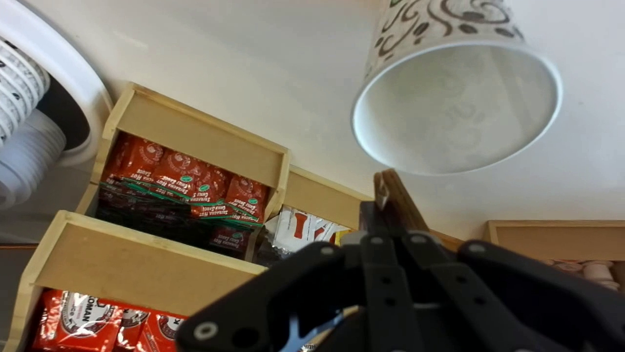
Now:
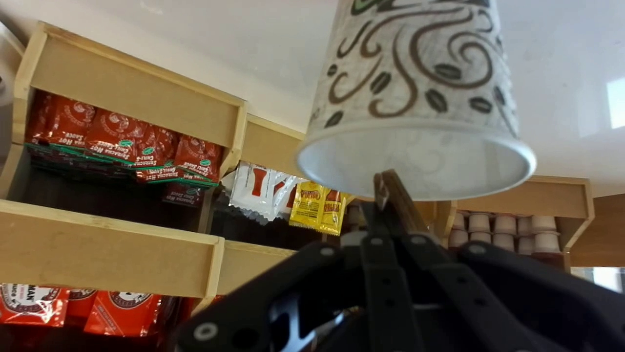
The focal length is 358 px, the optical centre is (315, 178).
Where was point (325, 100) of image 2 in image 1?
[376, 58]
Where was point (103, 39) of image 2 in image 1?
[177, 95]
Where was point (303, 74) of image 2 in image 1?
[342, 116]
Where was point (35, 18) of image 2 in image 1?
[127, 80]
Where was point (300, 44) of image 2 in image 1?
[340, 85]
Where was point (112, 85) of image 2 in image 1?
[180, 131]
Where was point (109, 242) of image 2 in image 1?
[166, 262]
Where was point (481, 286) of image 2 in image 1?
on the gripper
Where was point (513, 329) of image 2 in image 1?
on the gripper
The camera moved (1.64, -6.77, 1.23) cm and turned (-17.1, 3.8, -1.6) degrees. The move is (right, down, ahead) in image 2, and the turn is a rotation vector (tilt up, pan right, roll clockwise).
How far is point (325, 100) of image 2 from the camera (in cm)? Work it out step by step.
Same point in image 1: (376, 58)
Lens distortion: small
With the camera's turn undone = (376, 58) rotated by (17.1, -3.8, 1.6) degrees = (365, -75)
Shift in y = -75 - 100 = -175 px
Pixels from centre = -75 - 178 = -253 px
Depth = (focal length * move down - pixels from centre * move ahead) / shift = (358 * (-6.77) - (-253) * 1.23) / (-175) = (-2423.66 - (-311.19)) / (-175) = -2112.47 / (-175) = 12.1 cm
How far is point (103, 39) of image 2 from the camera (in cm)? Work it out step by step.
Same point in image 1: (177, 95)
Lens distortion: small
With the camera's turn undone = (177, 95) rotated by (17.1, -3.8, 1.6) degrees = (133, -40)
Shift in y = -40 - 39 = -79 px
Pixels from centre = -40 - 178 = -218 px
Depth = (focal length * move down - pixels from centre * move ahead) / shift = (358 * (-6.77) - (-218) * 1.23) / (-79) = (-2423.66 - (-268.14)) / (-79) = -2155.52 / (-79) = 27.3 cm
